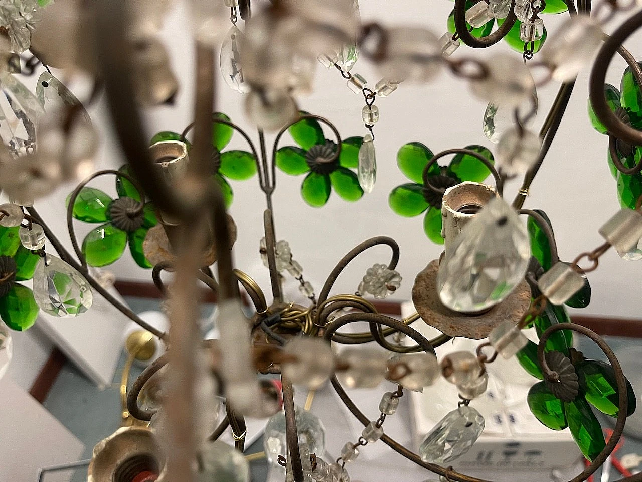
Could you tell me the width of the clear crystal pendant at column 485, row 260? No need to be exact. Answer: around 3 cm
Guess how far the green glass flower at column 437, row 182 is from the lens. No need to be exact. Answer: around 52 cm
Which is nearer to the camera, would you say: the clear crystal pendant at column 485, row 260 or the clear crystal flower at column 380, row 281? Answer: the clear crystal pendant
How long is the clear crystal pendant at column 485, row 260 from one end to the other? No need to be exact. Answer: around 4 cm
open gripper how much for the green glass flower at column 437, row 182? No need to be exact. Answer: around 7 cm
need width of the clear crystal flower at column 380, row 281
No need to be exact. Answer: around 3 cm
